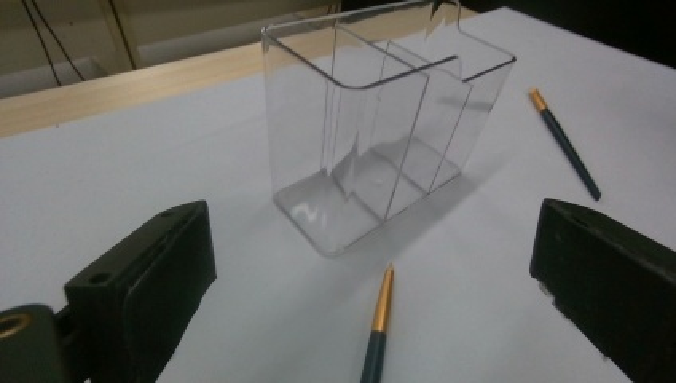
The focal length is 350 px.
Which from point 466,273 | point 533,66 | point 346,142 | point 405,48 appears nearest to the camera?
point 346,142

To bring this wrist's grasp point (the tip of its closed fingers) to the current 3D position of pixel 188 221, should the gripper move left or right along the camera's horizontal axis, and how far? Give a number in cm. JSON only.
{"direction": "left", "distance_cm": 4.3}

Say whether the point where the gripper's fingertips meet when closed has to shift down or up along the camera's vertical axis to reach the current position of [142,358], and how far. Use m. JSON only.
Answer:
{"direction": "down", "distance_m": 0.023}

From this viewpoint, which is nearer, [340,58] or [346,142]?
[346,142]

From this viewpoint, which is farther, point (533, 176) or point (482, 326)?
point (533, 176)

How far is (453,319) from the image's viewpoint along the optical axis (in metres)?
0.170

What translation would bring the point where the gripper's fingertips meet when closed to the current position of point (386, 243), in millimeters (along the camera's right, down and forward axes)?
(18, 22, 85)

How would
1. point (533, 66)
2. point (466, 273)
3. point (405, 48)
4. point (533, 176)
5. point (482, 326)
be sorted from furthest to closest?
point (533, 66)
point (533, 176)
point (405, 48)
point (466, 273)
point (482, 326)

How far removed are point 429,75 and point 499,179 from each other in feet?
0.467

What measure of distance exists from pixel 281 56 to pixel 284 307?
113 millimetres

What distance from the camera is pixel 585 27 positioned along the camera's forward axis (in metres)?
1.001

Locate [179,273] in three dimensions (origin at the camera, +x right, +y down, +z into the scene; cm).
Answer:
(-3.4, 1.8, 7.4)

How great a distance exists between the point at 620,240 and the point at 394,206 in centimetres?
14.2

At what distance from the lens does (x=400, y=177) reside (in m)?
0.182

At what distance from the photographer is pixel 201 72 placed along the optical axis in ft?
1.155

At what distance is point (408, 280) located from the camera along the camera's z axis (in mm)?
184

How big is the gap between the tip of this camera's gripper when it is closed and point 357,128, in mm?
35

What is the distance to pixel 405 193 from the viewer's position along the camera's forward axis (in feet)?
0.657

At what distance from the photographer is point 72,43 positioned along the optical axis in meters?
1.116

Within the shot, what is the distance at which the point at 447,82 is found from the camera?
0.494ft

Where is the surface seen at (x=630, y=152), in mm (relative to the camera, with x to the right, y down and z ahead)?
(247, -33, 290)

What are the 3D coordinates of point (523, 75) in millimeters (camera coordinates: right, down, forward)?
(202, -126, 375)

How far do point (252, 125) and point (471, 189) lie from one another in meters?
0.166

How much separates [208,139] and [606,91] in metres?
0.405

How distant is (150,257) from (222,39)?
1646 mm

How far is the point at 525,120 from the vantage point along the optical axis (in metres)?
0.311

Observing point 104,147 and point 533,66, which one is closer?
point 104,147
